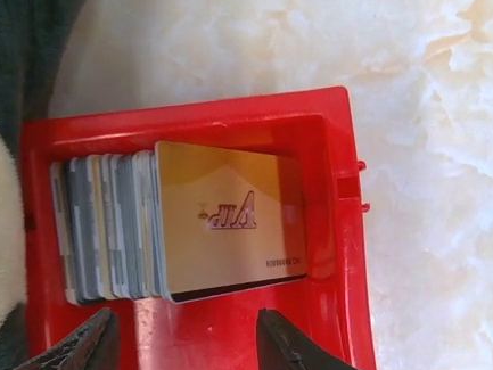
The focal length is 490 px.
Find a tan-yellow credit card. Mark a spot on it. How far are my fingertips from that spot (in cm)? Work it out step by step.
Where the fingertips would meet: at (189, 317), depth: about 14.9 cm
Tan-yellow credit card: at (231, 199), depth: about 19.8 cm
Ahead = object depth - fingertip depth = 19.8 - 14.9 = 4.9 cm
Right of the fingertips: about 1.5 cm
Down from the fingertips: about -4.0 cm
Straight-line distance = sqrt(ahead^2 + right^2 + down^2) = sqrt(4.9^2 + 1.5^2 + (-4.0)^2) = 6.5 cm
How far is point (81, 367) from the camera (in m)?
0.102
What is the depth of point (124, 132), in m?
0.173
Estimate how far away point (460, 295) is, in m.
0.240
